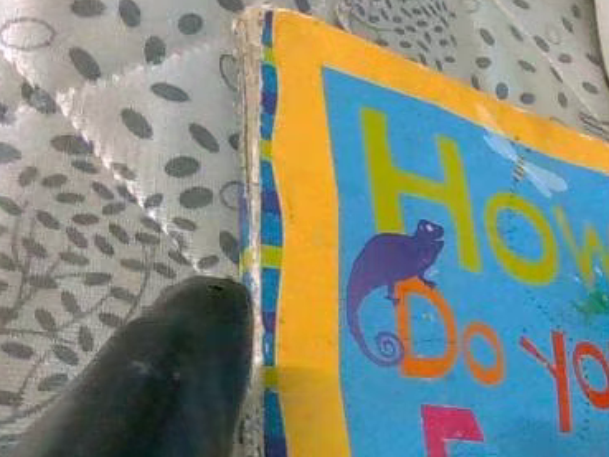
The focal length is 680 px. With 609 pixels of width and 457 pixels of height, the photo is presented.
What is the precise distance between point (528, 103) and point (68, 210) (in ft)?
0.582

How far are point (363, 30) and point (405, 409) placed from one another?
12.4 centimetres

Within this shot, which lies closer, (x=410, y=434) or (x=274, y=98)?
(x=410, y=434)

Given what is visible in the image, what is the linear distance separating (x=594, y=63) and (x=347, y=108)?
0.513 ft

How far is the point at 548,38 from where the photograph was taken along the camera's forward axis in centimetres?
27.9

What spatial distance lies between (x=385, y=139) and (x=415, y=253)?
3.6cm

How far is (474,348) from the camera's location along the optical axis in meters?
0.174

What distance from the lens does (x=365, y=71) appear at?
20.2 cm

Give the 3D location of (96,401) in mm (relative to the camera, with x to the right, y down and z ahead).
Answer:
(-20, 17, 68)

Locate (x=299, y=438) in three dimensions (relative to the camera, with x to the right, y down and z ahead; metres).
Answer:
(-0.001, 0.044, 0.139)

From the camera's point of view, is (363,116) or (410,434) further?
(363,116)

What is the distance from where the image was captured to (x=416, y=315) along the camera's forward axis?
6.68 inches

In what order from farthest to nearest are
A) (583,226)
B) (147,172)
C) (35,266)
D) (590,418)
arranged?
(583,226), (590,418), (147,172), (35,266)

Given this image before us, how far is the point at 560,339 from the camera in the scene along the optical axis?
191 millimetres

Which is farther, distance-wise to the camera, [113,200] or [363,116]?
[363,116]

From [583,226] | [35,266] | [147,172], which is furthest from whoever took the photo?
[583,226]

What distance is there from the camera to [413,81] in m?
0.212

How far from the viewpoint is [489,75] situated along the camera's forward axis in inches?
9.76

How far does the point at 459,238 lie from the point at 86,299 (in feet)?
0.333

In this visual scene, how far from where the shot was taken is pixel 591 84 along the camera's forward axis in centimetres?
27.9

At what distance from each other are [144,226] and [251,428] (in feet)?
0.162

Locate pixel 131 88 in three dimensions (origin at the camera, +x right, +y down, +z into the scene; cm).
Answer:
(-4.0, -3.3, 16.7)

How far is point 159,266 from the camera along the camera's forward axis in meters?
0.149
